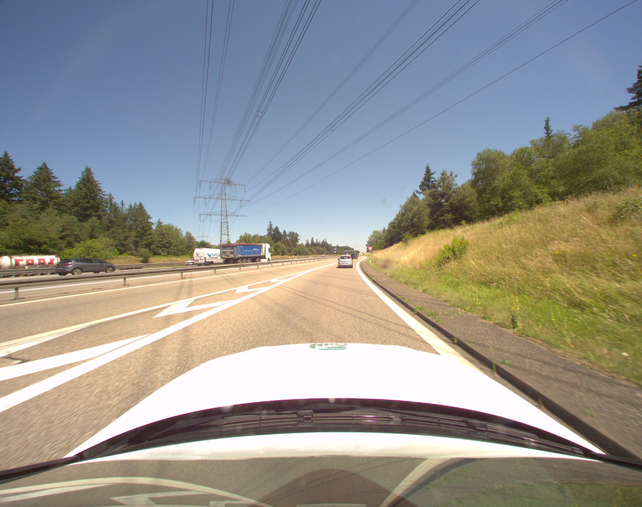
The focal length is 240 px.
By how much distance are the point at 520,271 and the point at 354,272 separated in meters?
13.9

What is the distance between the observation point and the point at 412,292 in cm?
861

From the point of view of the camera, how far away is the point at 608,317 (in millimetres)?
4046

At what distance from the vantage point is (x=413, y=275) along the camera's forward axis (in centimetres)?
1309

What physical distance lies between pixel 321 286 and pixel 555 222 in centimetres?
932

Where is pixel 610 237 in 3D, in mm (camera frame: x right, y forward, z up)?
(7604, 6405, 378)

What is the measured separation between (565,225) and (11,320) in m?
16.3

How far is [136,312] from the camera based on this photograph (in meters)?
6.44

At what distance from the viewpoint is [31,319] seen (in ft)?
19.3

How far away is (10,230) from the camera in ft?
187

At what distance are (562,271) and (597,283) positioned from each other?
5.50ft

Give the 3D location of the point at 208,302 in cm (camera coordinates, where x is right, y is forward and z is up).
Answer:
(-370, 757, -158)

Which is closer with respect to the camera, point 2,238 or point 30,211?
point 2,238

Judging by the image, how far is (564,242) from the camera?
24.2 ft

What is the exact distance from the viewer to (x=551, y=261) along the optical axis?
6939 mm

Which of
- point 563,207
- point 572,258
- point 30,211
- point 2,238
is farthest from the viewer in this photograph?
point 30,211

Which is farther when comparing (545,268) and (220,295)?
(220,295)

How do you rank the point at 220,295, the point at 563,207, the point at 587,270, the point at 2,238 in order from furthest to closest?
the point at 2,238 → the point at 563,207 → the point at 220,295 → the point at 587,270

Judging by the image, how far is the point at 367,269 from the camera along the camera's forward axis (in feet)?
71.1

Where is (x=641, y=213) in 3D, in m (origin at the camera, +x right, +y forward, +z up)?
(8.78, 6.67, 1.06)

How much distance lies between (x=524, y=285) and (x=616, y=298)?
199cm

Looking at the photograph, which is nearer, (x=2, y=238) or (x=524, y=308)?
(x=524, y=308)

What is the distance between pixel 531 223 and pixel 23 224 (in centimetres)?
8201
